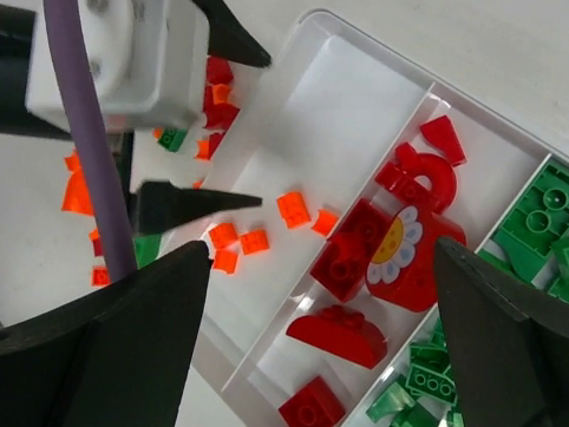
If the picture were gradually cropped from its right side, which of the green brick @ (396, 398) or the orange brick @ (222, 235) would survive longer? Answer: The orange brick.
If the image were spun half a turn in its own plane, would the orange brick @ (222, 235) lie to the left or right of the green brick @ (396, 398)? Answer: Right.
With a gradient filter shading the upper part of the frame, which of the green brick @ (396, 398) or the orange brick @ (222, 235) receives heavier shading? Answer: The orange brick.
